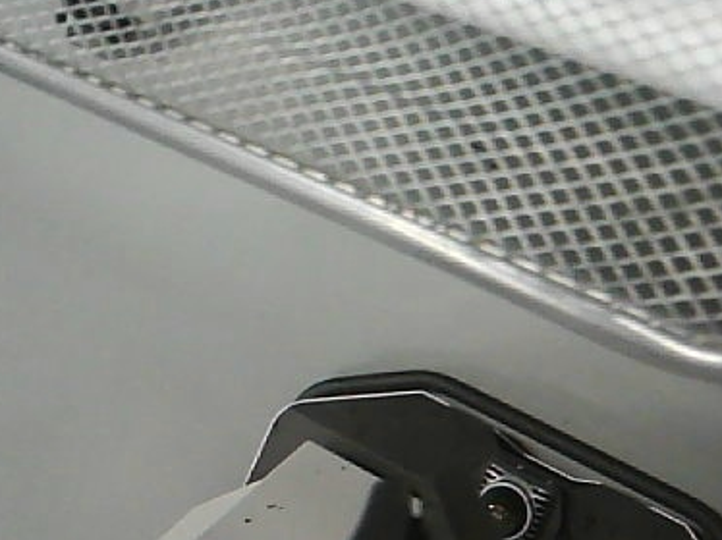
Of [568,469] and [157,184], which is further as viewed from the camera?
[157,184]

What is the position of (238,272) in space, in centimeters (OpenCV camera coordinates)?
(-14.2, 0.4, 111.4)

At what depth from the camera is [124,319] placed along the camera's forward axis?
117.1cm

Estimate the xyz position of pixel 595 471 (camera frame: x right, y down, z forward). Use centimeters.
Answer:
(22.5, 19.4, 89.9)

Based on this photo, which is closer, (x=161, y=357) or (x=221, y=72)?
(x=221, y=72)

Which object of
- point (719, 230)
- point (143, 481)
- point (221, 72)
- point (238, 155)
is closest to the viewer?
point (719, 230)

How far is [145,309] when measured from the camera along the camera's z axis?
115.9 centimetres

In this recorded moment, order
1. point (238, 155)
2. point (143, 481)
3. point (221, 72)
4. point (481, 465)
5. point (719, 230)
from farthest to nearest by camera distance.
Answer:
point (143, 481) → point (481, 465) → point (221, 72) → point (238, 155) → point (719, 230)

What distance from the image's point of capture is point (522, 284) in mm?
148

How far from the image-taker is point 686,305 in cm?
13.5

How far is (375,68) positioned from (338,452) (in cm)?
75.9

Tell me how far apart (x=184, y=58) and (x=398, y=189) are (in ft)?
0.218

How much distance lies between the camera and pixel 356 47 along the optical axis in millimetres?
207

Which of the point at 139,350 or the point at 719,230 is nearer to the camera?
the point at 719,230

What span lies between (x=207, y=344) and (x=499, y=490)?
16.07 inches

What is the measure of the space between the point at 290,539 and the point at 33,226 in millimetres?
669

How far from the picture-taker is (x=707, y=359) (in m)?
0.128

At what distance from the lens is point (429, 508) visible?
0.103 metres

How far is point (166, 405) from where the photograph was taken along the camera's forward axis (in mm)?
1135

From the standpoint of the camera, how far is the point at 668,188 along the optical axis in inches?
6.08

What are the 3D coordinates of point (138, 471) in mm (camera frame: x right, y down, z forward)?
(-263, 239, 1141)

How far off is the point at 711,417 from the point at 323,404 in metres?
0.378
